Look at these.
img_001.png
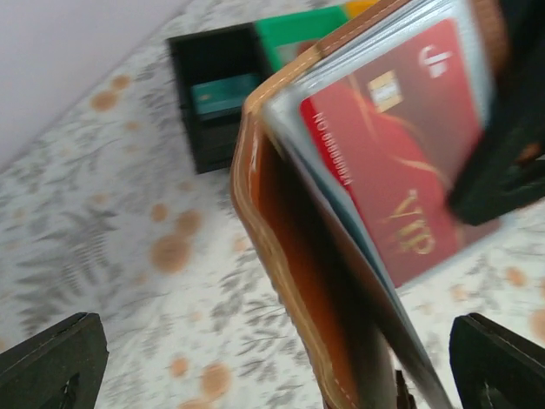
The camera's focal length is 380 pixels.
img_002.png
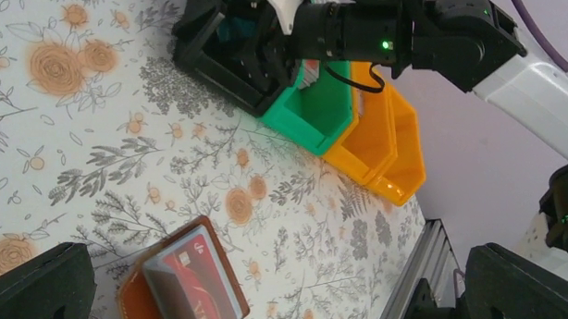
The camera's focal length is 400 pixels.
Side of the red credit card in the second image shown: left.
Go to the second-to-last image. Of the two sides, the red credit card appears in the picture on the right.
